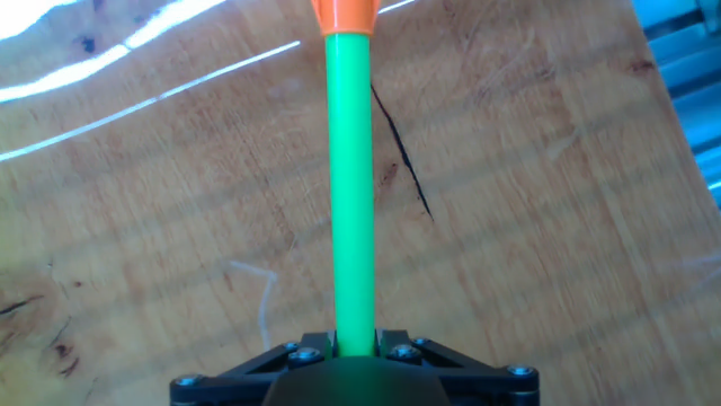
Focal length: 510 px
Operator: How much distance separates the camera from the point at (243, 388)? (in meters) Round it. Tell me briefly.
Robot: The distance from the camera to the point at (243, 388) is 0.11m.
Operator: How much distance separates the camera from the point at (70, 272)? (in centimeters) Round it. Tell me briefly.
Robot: Measured from the camera, the point at (70, 272) is 30cm away.
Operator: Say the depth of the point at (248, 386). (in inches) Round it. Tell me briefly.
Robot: From the lens, the point at (248, 386) is about 4in away.
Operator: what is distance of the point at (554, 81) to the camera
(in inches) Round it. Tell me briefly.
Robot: From the viewpoint of this photo, the point at (554, 81) is 12in away.
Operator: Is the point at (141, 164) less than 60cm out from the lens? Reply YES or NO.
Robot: YES.
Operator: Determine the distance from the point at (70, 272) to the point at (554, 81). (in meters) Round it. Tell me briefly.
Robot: The segment joining the point at (70, 272) and the point at (554, 81) has a length of 0.31m.
